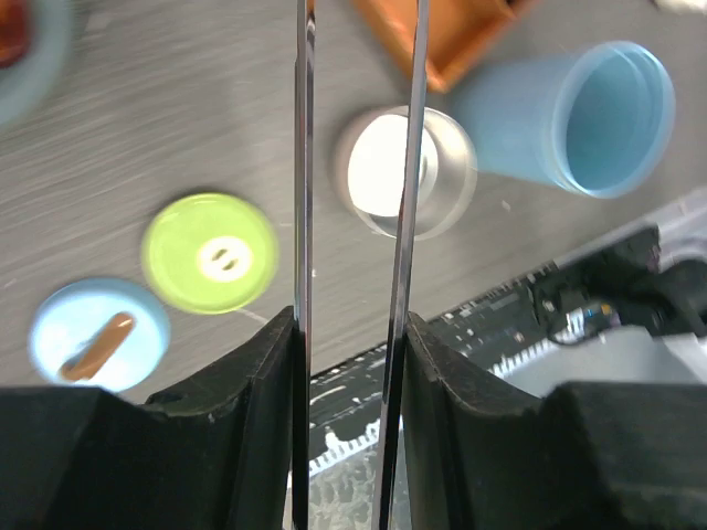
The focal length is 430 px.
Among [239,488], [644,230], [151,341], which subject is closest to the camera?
[239,488]

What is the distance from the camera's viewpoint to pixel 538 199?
1.649 ft

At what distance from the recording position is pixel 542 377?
59.9 centimetres

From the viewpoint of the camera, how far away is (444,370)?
91 mm

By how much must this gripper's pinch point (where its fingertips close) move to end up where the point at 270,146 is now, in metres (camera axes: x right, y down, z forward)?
(-0.074, -0.126, 0.244)

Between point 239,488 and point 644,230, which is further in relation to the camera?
point 644,230

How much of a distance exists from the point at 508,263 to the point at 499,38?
0.245 metres

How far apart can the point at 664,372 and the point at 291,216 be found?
0.655 metres

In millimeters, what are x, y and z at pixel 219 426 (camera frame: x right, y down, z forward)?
(-18, 22, 58)

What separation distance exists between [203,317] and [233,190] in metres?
0.129

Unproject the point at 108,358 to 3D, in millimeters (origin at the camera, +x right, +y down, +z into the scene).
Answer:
(-212, 79, 372)

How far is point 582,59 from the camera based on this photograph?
0.295m

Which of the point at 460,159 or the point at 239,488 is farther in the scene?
the point at 460,159

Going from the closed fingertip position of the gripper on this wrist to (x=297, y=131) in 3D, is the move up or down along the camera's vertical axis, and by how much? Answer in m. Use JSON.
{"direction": "up", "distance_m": 0.137}

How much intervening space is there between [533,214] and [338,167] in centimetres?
24.7

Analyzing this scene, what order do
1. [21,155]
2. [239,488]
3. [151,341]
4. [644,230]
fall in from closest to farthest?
[239,488] → [21,155] → [151,341] → [644,230]

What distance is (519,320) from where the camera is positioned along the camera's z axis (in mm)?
552

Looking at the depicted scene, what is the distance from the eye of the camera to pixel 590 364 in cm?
62.3

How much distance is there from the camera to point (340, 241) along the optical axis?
44.4 centimetres

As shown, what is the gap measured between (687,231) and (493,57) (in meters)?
0.399

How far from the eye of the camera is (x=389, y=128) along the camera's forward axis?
16.31 inches

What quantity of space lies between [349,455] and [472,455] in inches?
20.41

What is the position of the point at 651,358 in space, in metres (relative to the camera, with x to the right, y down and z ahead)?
(0.460, 0.142, 0.664)

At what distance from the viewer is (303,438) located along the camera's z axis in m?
0.125

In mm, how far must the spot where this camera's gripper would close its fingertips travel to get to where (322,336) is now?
331

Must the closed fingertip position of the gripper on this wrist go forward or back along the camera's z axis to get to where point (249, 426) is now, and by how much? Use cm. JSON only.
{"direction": "back", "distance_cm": 7.4}
